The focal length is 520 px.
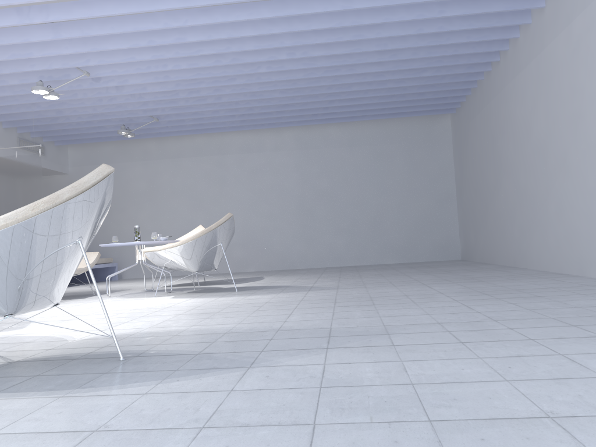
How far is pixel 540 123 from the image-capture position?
5.02 m

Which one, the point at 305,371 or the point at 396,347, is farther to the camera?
the point at 396,347

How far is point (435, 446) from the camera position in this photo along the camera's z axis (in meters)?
0.97

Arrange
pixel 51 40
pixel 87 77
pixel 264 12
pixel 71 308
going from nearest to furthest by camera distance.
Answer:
pixel 71 308 → pixel 264 12 → pixel 51 40 → pixel 87 77

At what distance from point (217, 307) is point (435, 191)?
20.5 ft

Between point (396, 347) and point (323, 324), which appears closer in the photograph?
point (396, 347)

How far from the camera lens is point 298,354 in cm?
188

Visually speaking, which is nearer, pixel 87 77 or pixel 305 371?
pixel 305 371

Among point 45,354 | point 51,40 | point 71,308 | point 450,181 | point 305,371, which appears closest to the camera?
point 305,371

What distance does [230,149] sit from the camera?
30.7ft

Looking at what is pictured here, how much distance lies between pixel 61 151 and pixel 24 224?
8538 millimetres

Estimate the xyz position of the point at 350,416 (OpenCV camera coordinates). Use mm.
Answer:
(120, 438, 1171)

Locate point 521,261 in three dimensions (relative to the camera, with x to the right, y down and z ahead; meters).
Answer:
(2.53, 0.43, 5.83)

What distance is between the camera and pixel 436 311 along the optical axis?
9.13 feet

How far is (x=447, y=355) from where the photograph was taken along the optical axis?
5.62 feet

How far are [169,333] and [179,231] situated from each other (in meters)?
6.98

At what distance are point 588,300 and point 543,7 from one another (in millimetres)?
3180

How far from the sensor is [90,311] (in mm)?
3876

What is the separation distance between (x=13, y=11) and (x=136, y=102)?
2477mm

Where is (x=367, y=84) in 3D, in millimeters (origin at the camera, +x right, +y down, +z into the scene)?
(939, -1873, 6965)

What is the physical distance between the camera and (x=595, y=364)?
4.90 feet

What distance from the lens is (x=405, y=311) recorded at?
284cm

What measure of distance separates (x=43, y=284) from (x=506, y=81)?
18.3ft
